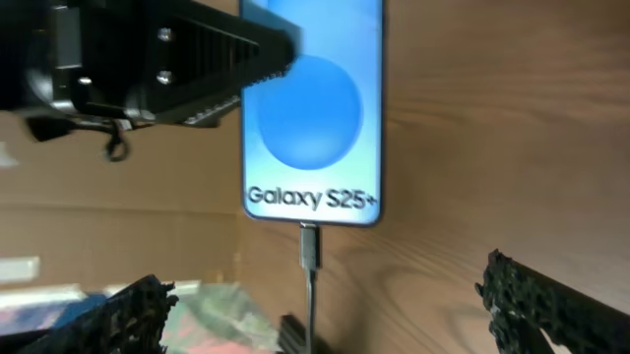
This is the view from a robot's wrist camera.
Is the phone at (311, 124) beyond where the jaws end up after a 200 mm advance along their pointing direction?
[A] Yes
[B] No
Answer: B
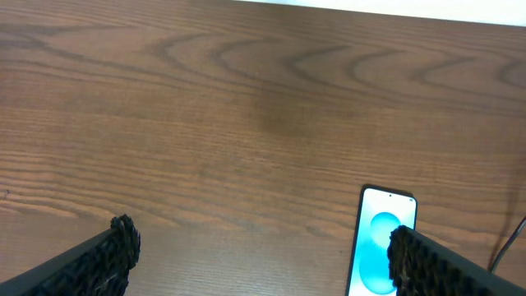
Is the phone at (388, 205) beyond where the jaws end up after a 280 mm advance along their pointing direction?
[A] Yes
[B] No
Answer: B
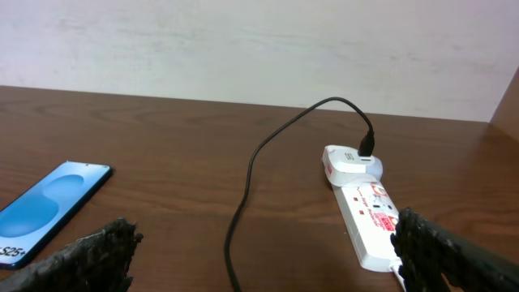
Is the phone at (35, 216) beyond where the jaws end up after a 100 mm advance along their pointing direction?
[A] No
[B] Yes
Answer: B
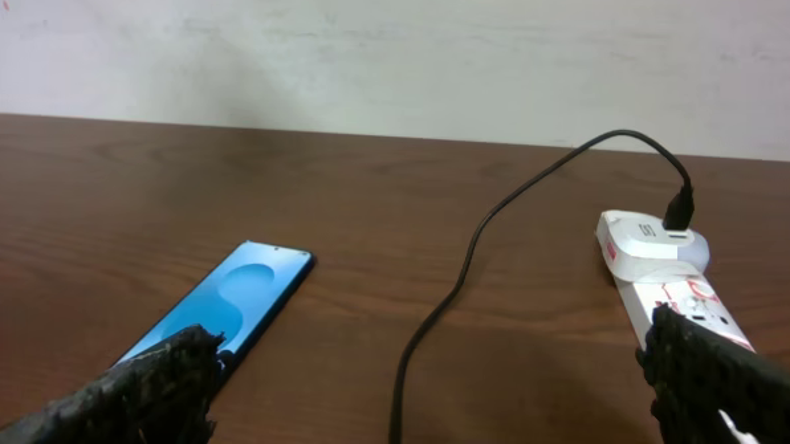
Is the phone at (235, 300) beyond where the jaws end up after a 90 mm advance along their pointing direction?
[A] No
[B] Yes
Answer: B
